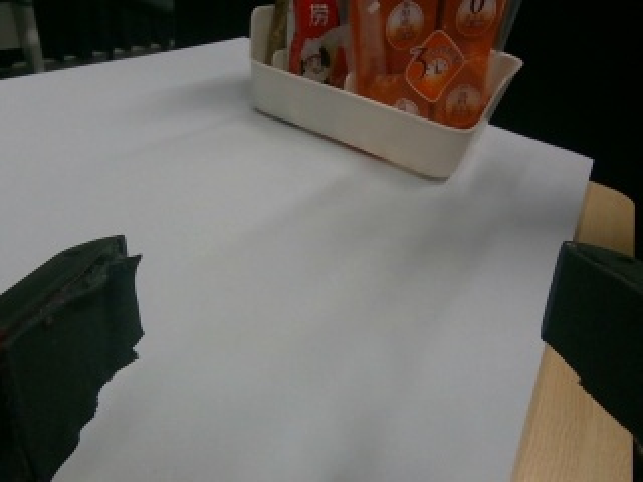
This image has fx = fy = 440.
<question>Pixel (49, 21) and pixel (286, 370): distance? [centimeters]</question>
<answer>243.4 cm</answer>
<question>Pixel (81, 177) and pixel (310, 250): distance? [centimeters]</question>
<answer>16.9 cm</answer>
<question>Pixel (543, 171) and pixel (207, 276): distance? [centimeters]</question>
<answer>36.9 cm</answer>
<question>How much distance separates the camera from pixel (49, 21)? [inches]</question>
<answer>77.6 in</answer>
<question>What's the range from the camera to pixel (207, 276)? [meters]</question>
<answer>0.243 m</answer>
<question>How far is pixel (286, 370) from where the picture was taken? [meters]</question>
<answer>0.203 m</answer>
